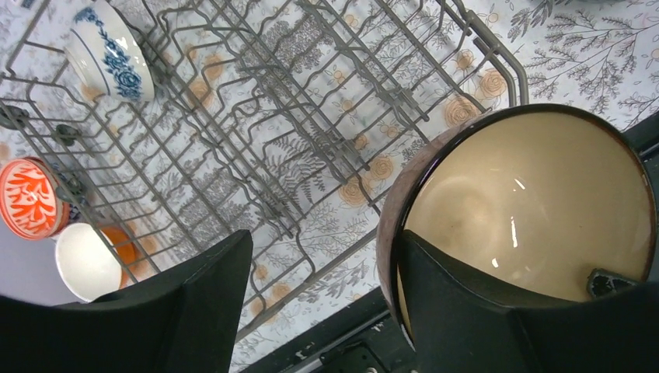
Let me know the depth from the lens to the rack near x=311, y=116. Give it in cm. It's about 39.5 centimeters away.
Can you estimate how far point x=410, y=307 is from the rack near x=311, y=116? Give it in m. Somewhere around 0.306 meters.
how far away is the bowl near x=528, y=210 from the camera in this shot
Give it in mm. I'd estimate 181 millimeters.
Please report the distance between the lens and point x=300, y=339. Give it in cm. Around 45.7 centimeters.
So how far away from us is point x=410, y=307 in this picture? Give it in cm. The depth is 12.3 centimeters.
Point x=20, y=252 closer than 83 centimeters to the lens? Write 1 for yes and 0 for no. 1
